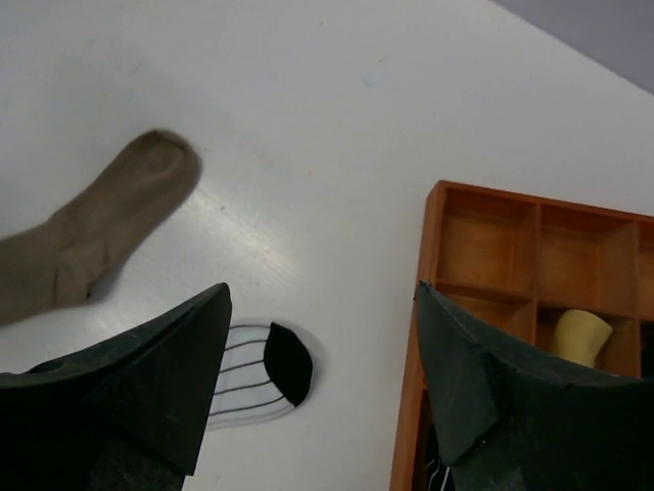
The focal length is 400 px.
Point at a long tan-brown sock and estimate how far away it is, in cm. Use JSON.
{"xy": [97, 235], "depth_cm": 37.8}
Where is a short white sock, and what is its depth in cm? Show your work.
Pixel: (276, 363)
Opposite edges: (254, 422), (277, 324)
Span in the image = √((277 - 254)² + (422 - 324)²) = 101 px
Actual span ≈ 8.6 cm
Distance from the camera = focal length · actual span / span in the image = 400 · 8.6 / 101 = 34.1 cm
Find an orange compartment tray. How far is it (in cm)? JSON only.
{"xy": [484, 246], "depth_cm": 37.8}
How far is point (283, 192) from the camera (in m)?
0.394
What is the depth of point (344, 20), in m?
0.447
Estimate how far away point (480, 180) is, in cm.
40.1
